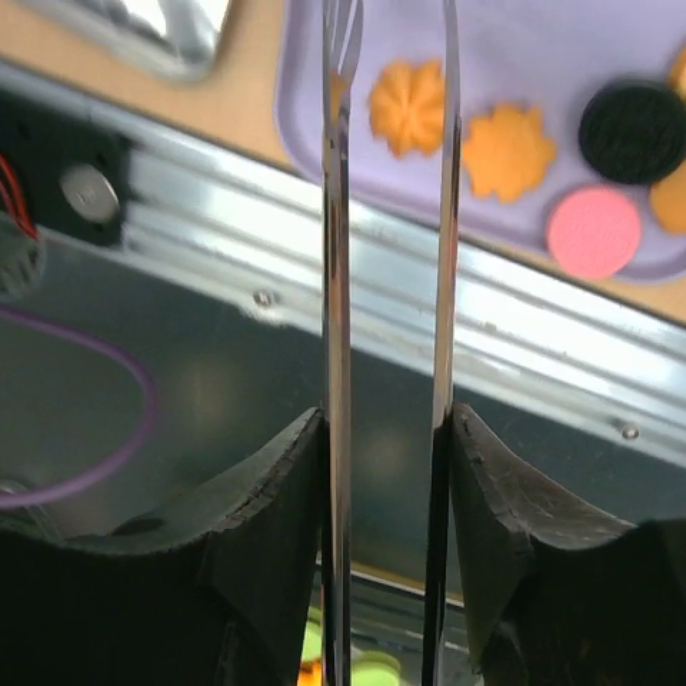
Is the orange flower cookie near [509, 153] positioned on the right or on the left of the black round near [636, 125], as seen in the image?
Left
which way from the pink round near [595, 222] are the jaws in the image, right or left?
Left
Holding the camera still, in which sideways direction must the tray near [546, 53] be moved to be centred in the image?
Left
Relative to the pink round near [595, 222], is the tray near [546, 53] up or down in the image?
Up
